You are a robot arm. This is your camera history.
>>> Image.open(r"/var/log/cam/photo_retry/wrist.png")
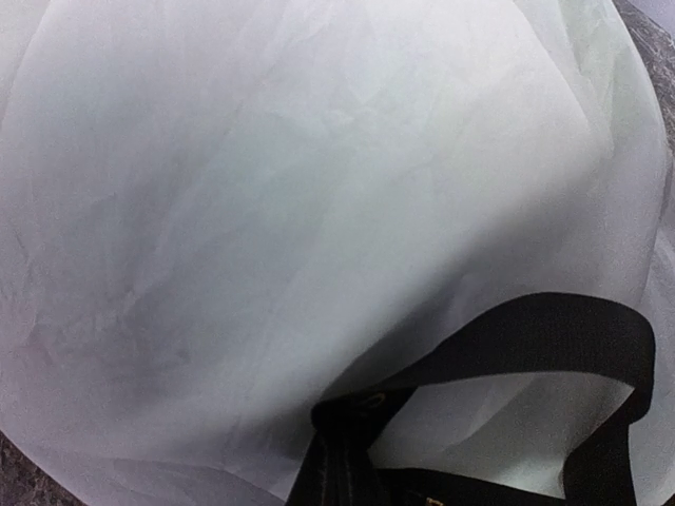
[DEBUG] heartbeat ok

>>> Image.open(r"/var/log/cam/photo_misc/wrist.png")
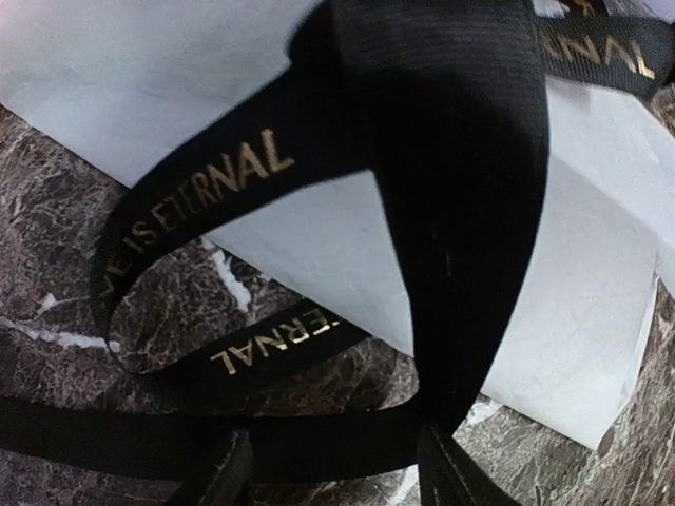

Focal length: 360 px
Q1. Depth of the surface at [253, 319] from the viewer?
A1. 132 millimeters

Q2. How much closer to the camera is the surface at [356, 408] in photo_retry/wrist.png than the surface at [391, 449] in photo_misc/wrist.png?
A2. 31 millimeters

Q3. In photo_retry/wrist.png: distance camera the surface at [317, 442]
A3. 83 millimeters

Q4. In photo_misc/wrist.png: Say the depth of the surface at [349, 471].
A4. 117 millimeters

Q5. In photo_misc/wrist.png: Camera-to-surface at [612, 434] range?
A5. 131 millimeters

